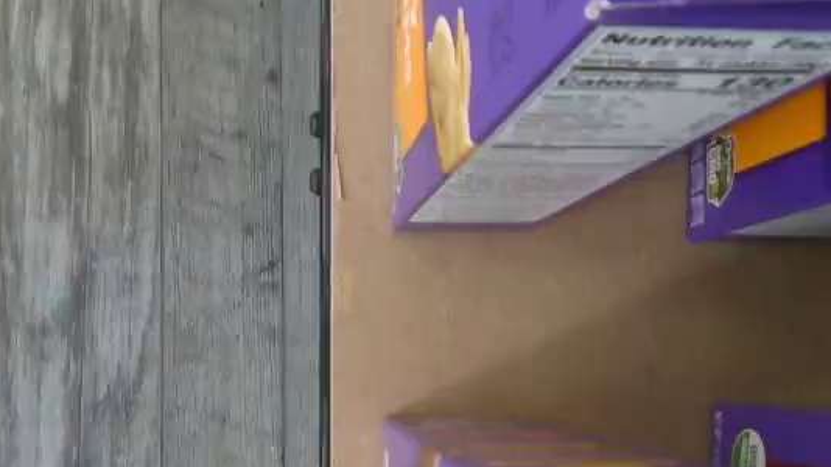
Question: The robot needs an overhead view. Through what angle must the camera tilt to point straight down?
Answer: 10 degrees

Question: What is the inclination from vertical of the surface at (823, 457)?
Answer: 2 degrees

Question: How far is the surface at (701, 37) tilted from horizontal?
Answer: 88 degrees

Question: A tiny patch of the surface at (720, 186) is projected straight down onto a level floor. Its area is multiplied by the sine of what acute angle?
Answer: 2 degrees

